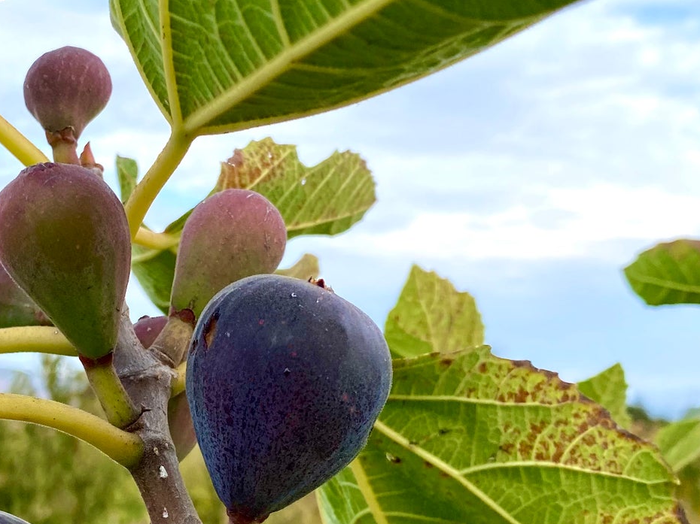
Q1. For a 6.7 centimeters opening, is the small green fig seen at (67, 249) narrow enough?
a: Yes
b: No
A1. a

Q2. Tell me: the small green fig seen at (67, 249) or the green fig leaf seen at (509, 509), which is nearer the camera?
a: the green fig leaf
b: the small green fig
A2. b

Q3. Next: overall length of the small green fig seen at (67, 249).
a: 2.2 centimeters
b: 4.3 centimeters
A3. b

